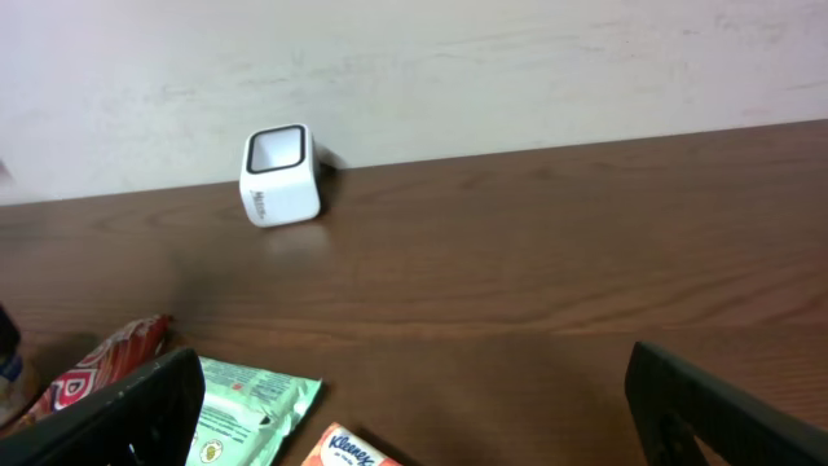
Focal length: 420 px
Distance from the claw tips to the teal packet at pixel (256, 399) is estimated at 21 centimeters.
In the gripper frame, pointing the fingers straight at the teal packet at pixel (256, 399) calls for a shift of 10 centimeters to the left and 14 centimeters down.
